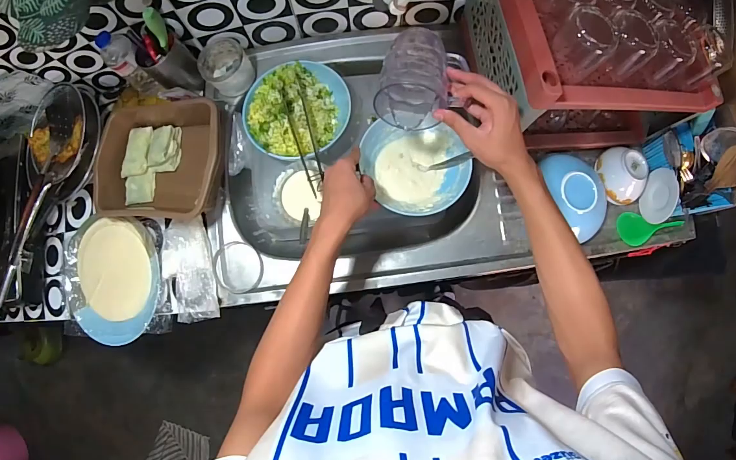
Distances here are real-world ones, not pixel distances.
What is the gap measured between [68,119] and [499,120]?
84.4 cm

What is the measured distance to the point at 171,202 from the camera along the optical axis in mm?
725

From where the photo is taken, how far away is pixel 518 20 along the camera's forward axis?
1.486 feet

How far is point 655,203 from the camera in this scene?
65.8 cm

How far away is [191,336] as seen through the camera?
59.05 inches

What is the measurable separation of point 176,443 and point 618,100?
189.2cm

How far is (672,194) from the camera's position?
615 millimetres

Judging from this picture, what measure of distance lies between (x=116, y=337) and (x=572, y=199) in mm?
920

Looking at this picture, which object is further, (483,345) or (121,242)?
(121,242)

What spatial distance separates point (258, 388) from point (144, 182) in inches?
20.32

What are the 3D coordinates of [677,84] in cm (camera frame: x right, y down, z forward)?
(49.9, -24.3, 47.2)

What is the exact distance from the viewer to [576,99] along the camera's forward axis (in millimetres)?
461

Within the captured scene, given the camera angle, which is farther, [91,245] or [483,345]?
[91,245]

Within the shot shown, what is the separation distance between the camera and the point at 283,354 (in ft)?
1.43

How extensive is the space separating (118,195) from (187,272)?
252mm

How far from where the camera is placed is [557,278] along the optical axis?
1.403 ft

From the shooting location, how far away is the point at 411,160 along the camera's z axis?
67.4 centimetres

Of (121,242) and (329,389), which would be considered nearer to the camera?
(329,389)

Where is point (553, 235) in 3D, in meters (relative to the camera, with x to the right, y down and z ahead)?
(0.218, 0.006, 0.435)

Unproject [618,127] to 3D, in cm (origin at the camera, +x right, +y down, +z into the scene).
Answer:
(53.8, -22.9, 72.1)

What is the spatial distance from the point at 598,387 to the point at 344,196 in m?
0.38
